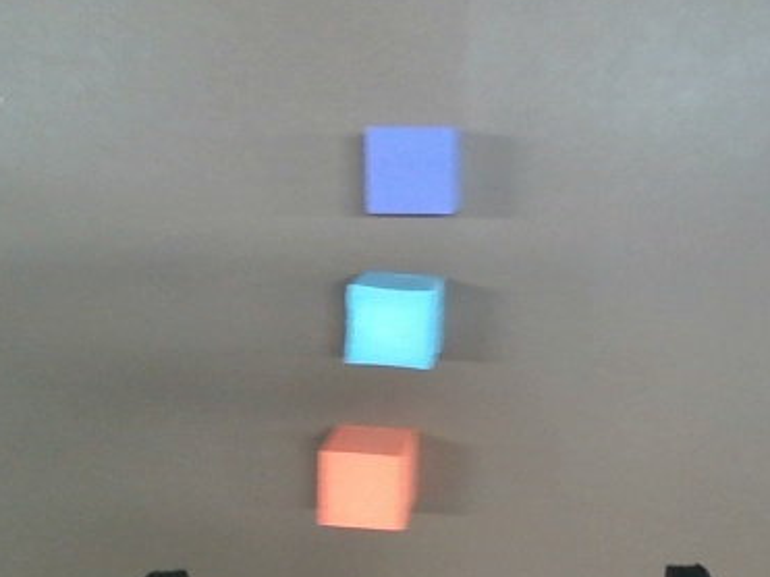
Operator: i want the orange block at (368, 463) where the blue block at (397, 308) is. how far left/right, up/down and forward/back in camera terms? Give it in cm. Count right and down and forward as positive.
Robot: (+2.5, -11.8, -2.5)
Operator: Is the orange block at (368, 463) wider than what fits between fingers that open to 12 centimeters? (yes/no)
Robot: no
